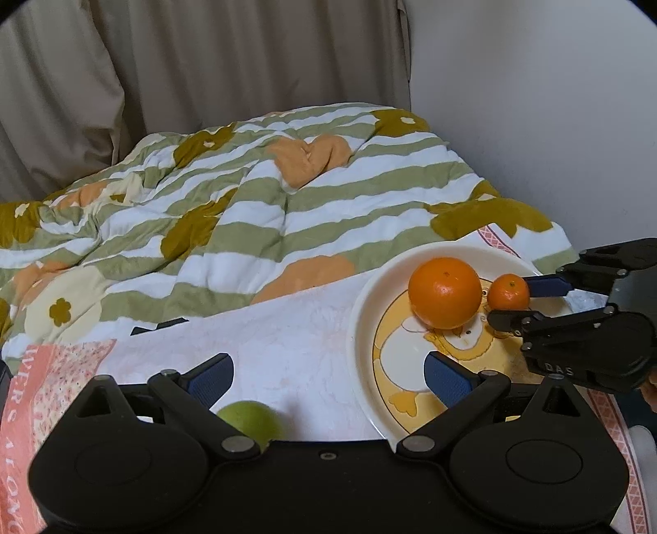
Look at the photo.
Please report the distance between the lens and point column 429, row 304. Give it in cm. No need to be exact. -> about 22 centimeters
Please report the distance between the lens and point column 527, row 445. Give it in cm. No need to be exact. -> about 5 centimeters
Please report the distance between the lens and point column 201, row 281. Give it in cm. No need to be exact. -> about 49 centimeters
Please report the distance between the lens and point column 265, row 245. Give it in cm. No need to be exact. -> about 57 centimeters
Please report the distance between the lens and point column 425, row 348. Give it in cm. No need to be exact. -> about 23 centimeters
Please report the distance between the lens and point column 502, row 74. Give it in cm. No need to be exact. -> about 59 centimeters
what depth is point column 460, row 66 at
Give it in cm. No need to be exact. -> about 72 centimeters
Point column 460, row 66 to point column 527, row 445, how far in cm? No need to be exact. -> about 106 centimeters
